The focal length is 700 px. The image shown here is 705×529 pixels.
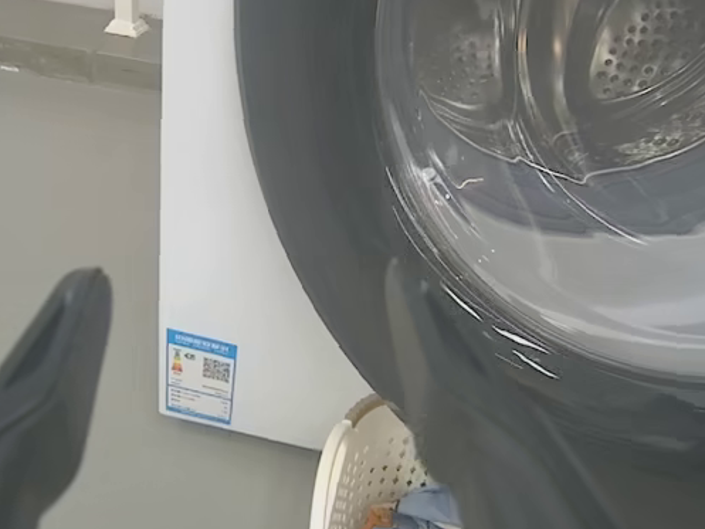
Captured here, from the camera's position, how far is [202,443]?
0.690 meters

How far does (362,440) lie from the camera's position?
1.930 ft

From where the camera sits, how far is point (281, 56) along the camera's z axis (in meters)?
0.426

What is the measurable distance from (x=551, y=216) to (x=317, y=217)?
0.175 meters

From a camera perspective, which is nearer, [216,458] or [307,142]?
[307,142]

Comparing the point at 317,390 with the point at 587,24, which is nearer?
the point at 587,24

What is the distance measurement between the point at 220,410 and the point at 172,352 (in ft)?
0.254

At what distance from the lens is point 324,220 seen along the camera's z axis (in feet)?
1.621

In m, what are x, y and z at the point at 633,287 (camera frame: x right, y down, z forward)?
(0.204, 0.015, 0.550)

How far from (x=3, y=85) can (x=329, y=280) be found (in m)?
0.952

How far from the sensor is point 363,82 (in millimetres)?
455

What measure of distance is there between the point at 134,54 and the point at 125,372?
0.689 m

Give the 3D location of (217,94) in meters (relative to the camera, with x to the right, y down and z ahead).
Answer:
(-0.094, -0.118, 0.476)

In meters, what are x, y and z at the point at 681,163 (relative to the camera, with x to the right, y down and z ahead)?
(0.225, -0.071, 0.506)

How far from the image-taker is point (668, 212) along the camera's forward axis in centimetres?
52.3

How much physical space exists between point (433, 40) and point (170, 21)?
17.8 centimetres

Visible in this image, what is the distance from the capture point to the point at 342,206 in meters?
0.488

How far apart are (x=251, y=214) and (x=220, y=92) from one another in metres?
0.102

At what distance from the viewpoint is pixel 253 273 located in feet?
1.860

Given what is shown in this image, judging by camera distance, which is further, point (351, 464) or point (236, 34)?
point (351, 464)

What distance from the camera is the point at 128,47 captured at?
1.210 m
